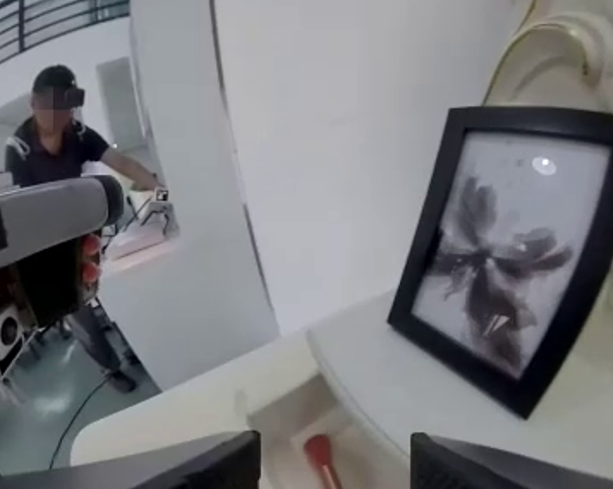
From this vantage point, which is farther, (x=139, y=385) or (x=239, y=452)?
(x=139, y=385)

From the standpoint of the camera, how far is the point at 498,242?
0.12m

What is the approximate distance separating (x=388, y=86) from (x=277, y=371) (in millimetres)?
345

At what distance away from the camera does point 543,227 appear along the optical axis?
0.10m

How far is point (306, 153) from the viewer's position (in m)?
0.49

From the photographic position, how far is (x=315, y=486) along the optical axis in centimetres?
13.4

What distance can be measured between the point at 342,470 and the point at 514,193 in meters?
0.22

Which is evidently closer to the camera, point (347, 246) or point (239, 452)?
point (239, 452)

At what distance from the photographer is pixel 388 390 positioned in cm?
12.7

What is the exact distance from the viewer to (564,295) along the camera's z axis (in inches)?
3.39

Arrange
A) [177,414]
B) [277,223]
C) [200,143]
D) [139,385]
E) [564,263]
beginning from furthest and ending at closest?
[139,385] > [200,143] > [277,223] > [177,414] > [564,263]

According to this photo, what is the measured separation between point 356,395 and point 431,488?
78 mm

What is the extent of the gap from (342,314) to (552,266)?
151 millimetres

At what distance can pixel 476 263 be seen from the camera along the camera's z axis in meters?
0.13

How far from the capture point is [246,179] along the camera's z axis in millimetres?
906

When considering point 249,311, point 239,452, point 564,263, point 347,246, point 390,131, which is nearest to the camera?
point 239,452

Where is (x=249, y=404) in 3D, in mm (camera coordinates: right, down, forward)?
(-42, 109, 157)

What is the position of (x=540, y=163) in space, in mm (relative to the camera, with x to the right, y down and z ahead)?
(116, -48, 105)

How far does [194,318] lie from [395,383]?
1019 millimetres

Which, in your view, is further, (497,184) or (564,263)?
(497,184)

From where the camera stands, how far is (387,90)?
0.28 meters

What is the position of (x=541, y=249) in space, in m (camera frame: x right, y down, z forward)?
(0.114, -0.003, 0.100)

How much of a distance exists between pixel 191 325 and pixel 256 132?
760 millimetres
